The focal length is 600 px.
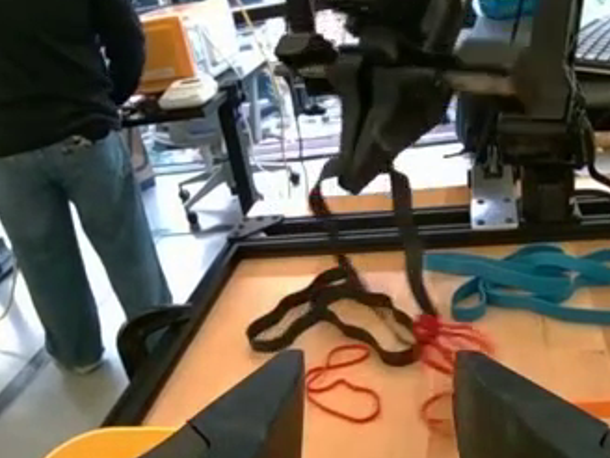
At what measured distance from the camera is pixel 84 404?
1932 millimetres

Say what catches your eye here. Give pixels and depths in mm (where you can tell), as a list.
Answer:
- red band [443, 347]
- table [584, 363]: 465 mm
- black rubber band [413, 254]

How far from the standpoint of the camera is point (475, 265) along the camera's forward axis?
596mm

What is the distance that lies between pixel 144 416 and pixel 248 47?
231.3 cm

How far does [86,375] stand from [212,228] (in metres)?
1.08

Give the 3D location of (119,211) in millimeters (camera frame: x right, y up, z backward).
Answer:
(-500, 45, -1658)

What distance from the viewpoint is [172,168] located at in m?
3.70

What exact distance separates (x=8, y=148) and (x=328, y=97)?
4.215 ft

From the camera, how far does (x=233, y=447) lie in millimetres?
67

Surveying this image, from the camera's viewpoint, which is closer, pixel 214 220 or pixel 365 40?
pixel 365 40

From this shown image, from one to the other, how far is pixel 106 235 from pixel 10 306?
128.8 cm

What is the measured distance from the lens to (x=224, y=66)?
7.482 feet

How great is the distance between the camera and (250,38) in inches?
107.88

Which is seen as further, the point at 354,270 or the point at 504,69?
the point at 354,270

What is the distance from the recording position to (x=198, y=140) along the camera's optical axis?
3.10 meters

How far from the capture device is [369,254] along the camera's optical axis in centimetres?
69.1

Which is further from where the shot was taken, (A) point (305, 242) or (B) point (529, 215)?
(A) point (305, 242)

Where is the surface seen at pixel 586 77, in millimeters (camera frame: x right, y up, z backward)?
(431, 231, -916)
